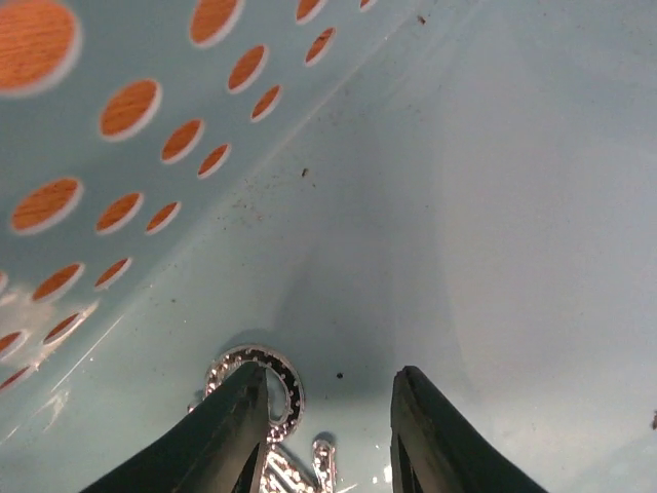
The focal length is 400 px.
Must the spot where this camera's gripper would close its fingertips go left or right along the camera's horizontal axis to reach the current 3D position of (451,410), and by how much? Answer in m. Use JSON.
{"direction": "right", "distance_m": 0.020}

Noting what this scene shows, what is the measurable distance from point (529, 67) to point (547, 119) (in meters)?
0.01

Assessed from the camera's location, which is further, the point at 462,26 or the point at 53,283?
the point at 462,26

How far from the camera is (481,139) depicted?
0.10 metres

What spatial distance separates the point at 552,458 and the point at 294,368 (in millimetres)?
74

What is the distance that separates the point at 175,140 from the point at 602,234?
10.4 cm

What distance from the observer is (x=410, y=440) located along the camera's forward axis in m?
0.08

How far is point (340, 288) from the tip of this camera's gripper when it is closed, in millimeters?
23

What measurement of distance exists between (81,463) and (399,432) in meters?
0.08

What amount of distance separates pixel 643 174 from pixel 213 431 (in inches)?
4.58

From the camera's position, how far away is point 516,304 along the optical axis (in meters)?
0.10

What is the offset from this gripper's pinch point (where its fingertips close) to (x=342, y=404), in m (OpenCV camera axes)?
(0.002, 0.009, 0.009)

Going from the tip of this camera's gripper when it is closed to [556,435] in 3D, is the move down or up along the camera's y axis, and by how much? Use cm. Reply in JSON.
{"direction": "down", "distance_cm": 1.9}

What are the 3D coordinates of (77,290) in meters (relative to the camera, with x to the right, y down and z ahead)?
(-0.045, 0.008, 0.072)

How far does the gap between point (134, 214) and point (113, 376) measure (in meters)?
0.06

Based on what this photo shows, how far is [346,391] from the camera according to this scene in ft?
0.34

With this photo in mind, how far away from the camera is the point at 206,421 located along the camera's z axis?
6.4 cm

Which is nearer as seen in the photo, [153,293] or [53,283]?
[53,283]

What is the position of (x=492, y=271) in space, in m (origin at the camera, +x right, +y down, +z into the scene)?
(0.042, 0.007, 0.103)

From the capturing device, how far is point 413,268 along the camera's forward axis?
4.01 inches

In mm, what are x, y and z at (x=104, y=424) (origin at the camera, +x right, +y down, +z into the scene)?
(-58, 47, 103)

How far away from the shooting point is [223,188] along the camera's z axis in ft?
0.30

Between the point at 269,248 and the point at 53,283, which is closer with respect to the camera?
the point at 53,283

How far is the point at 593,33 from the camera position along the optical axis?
0.10m

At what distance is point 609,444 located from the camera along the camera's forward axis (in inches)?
4.22
